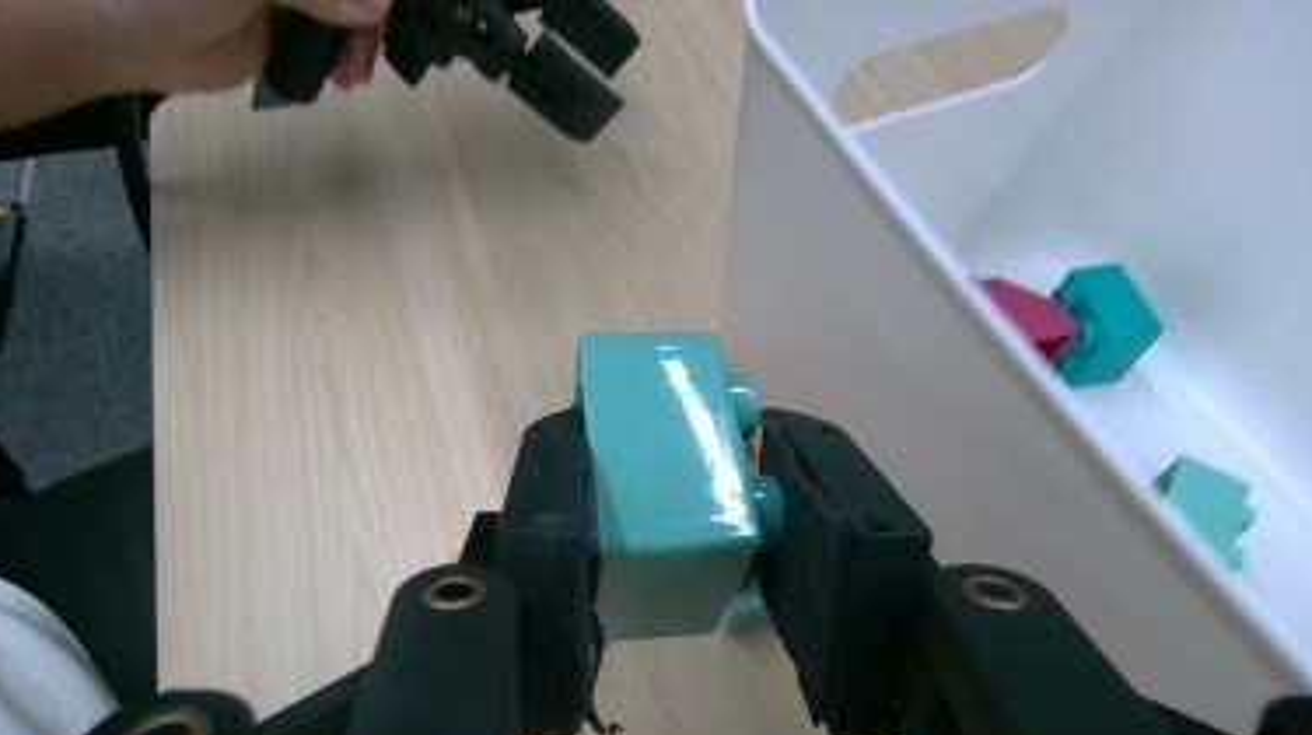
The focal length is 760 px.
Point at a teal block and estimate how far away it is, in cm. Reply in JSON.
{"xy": [1121, 327], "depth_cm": 25.2}
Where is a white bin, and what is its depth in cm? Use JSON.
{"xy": [1156, 159], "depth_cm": 26.0}
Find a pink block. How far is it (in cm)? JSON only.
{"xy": [1040, 320], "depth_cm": 25.7}
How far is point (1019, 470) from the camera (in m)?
0.125
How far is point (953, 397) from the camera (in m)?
0.136
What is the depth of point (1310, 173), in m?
0.226
